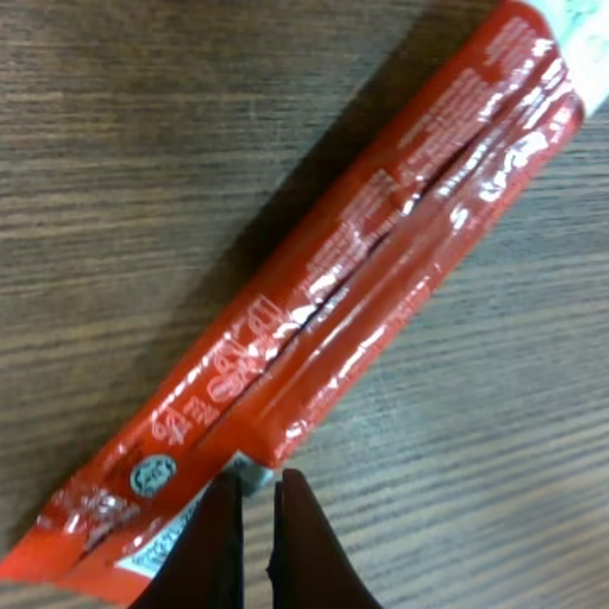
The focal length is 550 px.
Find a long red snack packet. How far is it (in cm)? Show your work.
Location: (405, 213)
Edges: (282, 244), (387, 340)
Apparent span = √((387 − 282)² + (340 − 244)²) = 142 px
Real span ≈ 2.4 cm
Distance = focal length × real span / apparent span = 550 × 2.4 / 142 = 9.3 cm
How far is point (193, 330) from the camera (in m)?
0.093
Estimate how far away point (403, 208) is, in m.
0.087
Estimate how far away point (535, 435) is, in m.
0.144
